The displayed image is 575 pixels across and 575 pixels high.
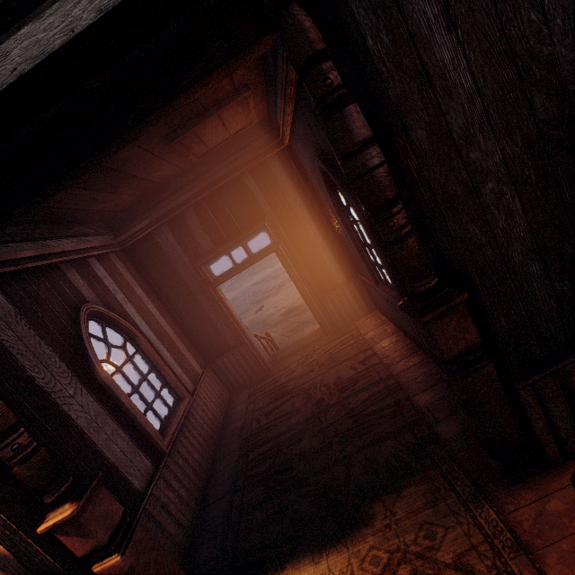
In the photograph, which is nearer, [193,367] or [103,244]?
[103,244]

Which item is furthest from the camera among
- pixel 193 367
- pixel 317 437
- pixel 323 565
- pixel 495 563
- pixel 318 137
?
pixel 193 367

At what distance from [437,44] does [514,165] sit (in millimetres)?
824

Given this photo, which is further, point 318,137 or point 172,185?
point 172,185

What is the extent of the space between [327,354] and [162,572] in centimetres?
377

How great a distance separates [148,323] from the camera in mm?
5184

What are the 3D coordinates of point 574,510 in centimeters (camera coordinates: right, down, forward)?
(197, 153, 197)

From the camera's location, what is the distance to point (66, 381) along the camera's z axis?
321 cm

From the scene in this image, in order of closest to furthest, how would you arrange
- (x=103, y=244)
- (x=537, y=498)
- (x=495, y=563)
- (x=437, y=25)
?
1. (x=437, y=25)
2. (x=495, y=563)
3. (x=537, y=498)
4. (x=103, y=244)

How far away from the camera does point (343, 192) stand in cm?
328

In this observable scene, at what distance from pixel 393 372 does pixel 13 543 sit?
4216mm

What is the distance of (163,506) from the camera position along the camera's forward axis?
11.2ft

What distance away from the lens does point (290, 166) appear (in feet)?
17.8

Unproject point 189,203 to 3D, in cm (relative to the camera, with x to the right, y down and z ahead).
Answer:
(-186, -159, 543)

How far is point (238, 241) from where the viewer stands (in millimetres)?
5668

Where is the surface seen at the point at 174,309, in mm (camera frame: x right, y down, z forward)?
(-2352, 459, 5996)

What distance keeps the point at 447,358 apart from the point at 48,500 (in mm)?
3225

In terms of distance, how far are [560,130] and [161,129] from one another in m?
3.77

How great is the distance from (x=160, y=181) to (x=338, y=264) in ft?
12.1

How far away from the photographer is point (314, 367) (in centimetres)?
539

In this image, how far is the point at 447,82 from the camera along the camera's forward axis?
1.62 metres

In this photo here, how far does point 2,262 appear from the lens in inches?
126

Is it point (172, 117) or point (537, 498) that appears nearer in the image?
point (537, 498)
